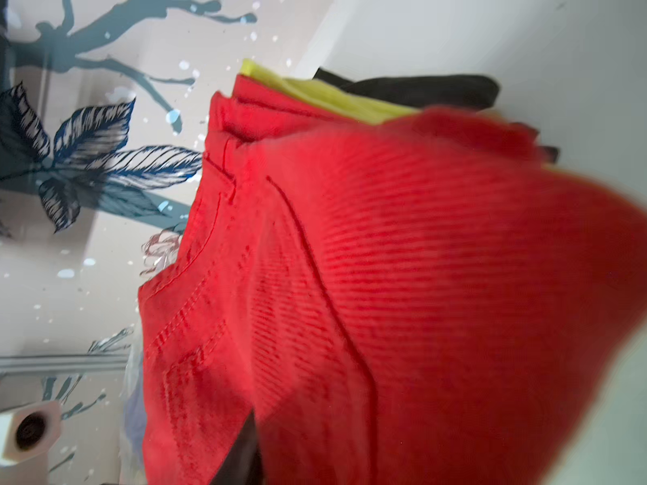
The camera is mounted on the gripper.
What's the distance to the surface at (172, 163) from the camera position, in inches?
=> About 21.4 inches
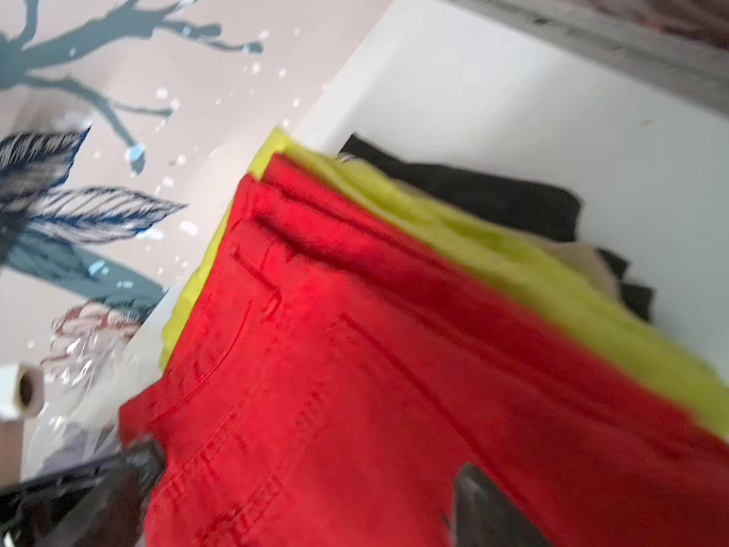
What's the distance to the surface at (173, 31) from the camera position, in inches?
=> About 17.6 inches
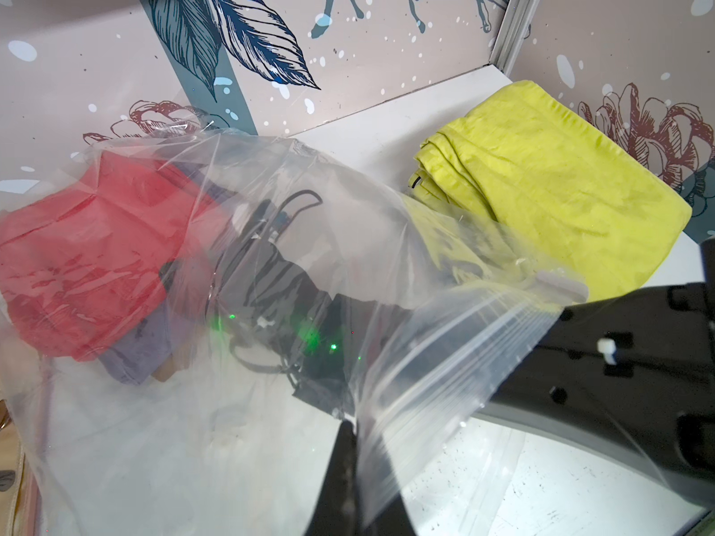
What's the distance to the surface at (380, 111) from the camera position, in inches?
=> About 23.8 inches
